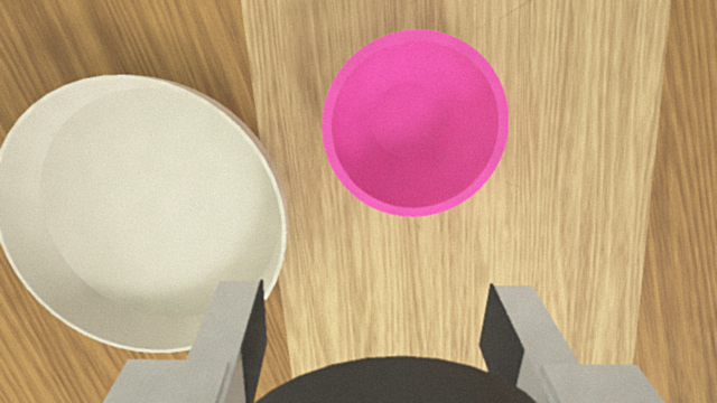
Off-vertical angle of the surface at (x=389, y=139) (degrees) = 90
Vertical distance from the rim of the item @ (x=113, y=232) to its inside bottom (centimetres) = 2.5
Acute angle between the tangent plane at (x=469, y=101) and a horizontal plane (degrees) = 51
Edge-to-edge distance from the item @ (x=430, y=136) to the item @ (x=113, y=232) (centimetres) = 2.9
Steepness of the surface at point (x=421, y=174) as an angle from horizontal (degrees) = 46
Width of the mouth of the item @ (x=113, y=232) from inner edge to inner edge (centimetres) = 14.1
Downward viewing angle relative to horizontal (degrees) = 73
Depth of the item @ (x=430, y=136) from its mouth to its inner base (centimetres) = 3.0
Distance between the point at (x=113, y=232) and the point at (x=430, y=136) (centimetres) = 18.1
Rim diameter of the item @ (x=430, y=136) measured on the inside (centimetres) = 7.4
